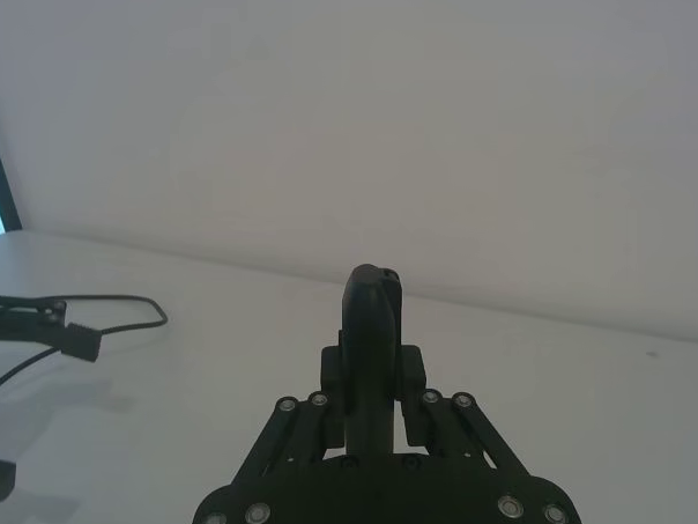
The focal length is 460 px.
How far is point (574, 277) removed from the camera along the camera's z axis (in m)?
0.483

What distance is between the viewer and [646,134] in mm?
410

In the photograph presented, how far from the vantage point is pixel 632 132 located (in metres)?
0.413

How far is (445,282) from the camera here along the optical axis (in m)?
0.532

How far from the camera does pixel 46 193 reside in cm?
66.9

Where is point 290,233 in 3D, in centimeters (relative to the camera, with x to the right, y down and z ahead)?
(-7.3, -3.6, 56.9)

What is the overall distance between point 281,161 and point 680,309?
0.459 metres

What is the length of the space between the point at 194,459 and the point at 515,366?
27.8 centimetres

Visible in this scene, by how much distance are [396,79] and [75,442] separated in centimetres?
41.8

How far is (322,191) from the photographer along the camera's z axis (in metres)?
0.533

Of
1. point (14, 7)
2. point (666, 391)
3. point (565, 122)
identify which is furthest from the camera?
point (14, 7)

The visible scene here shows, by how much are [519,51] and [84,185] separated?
1.912ft

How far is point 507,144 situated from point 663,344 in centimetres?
25.7

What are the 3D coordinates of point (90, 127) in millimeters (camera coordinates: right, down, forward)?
(-340, -177, 596)

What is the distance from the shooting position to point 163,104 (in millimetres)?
550

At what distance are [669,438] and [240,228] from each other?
0.490 m

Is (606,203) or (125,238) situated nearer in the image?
(606,203)

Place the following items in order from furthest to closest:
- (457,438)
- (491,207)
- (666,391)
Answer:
(491,207) → (666,391) → (457,438)

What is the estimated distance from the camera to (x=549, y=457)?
1.034 feet

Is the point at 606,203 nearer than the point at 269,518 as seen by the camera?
No

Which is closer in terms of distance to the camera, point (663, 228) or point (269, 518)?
point (269, 518)

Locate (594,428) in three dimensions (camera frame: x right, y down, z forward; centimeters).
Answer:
(18.8, 12.8, 34.3)

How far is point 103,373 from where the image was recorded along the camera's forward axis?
38.9 cm
